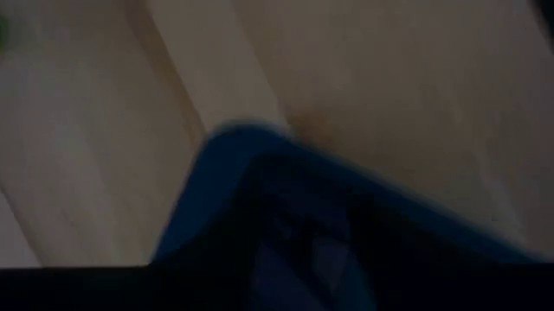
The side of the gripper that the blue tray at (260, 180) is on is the left.
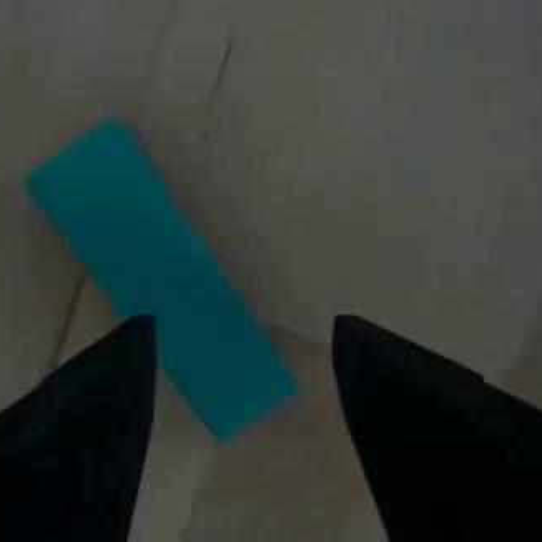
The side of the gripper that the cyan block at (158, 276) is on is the left.
